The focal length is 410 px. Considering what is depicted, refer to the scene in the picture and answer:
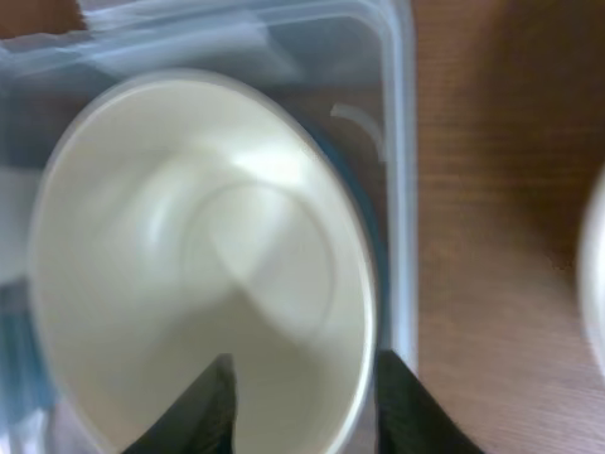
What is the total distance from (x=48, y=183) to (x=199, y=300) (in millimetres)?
95

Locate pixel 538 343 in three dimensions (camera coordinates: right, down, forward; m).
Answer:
(0.112, 0.055, 0.195)

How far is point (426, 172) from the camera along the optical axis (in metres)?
0.203

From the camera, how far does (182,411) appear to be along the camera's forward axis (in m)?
0.068

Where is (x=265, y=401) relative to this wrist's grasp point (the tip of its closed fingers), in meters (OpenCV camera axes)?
(-0.015, 0.047, 0.096)

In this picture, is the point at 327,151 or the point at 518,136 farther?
the point at 327,151

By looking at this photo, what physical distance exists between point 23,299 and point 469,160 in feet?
0.732

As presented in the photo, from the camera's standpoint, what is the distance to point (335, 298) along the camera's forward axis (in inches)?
7.96

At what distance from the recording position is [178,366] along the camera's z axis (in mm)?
206

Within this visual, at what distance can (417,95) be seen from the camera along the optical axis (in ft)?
0.654

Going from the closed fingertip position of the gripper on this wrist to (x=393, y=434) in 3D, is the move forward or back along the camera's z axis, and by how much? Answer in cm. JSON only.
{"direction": "back", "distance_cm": 3.2}

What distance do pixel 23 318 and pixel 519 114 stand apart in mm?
253

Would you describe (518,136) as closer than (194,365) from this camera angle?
Yes

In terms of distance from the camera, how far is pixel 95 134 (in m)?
0.177

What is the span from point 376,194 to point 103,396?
0.161m

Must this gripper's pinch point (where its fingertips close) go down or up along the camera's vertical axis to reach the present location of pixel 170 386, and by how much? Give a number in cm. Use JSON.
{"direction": "down", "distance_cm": 4.3}

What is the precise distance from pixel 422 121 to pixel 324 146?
5.1cm

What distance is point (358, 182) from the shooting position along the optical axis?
21.3 centimetres

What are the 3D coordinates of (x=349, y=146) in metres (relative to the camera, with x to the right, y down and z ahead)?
(0.024, -0.041, 0.212)

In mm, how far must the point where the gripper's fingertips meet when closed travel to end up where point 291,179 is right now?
118

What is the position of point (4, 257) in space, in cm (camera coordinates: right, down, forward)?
(-13.6, 1.4, 18.2)

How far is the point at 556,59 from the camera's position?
0.586ft

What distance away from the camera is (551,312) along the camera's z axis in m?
0.192

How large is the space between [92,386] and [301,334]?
0.101 metres
